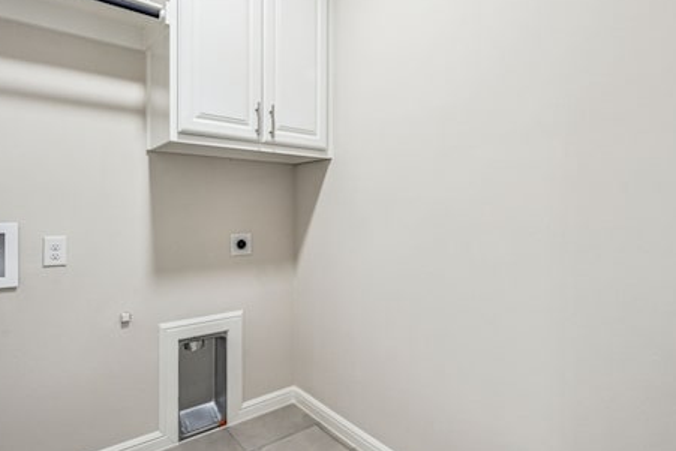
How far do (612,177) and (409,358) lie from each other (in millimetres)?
1058

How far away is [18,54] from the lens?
152 cm

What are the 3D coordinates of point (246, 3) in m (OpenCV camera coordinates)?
(-0.41, -0.99, 1.69)

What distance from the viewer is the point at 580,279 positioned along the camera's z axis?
1181mm

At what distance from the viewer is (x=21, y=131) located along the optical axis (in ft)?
5.06

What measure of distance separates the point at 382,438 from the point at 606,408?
1.03 metres

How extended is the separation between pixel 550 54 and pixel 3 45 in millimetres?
2013

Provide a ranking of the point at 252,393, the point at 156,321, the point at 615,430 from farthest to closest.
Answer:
the point at 252,393, the point at 156,321, the point at 615,430

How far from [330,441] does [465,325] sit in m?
1.04

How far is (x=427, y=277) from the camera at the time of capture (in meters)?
1.62

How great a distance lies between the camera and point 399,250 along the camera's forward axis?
173cm

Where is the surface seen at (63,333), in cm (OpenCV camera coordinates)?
(-118, 46, 168)

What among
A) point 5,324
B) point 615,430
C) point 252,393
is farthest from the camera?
point 252,393

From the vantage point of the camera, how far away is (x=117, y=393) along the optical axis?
1.83m

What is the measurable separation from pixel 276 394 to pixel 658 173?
213 centimetres

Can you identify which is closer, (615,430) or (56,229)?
(615,430)

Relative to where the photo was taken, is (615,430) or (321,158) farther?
(321,158)

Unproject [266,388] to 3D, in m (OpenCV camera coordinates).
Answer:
(-0.42, 0.96, 2.32)

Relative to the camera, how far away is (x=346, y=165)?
198 cm

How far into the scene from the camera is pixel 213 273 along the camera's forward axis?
6.87ft

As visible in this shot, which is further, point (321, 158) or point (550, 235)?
point (321, 158)

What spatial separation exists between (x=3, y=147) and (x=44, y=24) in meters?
0.52

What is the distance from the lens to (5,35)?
1.49 meters
